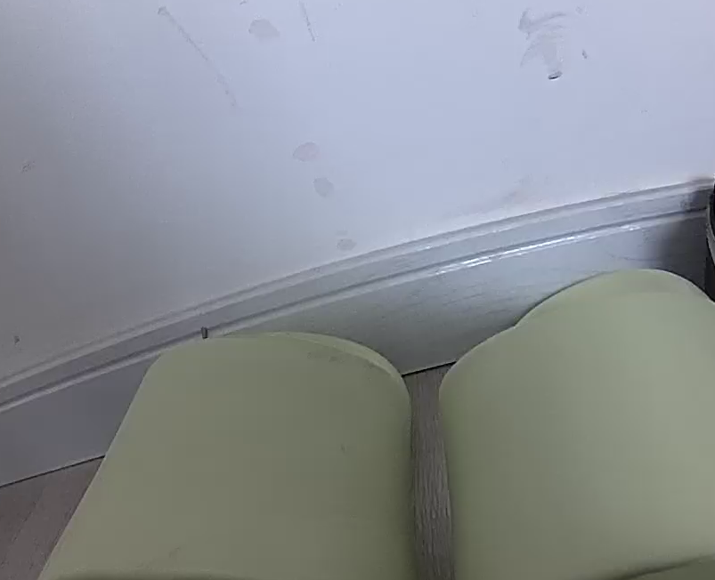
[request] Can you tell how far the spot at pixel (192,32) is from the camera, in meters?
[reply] About 0.297 meters.
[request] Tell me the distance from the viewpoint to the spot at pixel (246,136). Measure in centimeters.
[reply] About 31.5 centimeters.
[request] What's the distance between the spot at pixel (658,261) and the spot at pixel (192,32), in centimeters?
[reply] About 25.6 centimeters.
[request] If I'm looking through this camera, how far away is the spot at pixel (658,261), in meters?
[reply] About 0.316 meters.
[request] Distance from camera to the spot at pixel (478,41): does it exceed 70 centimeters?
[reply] No.
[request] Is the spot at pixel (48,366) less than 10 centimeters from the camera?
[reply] No.
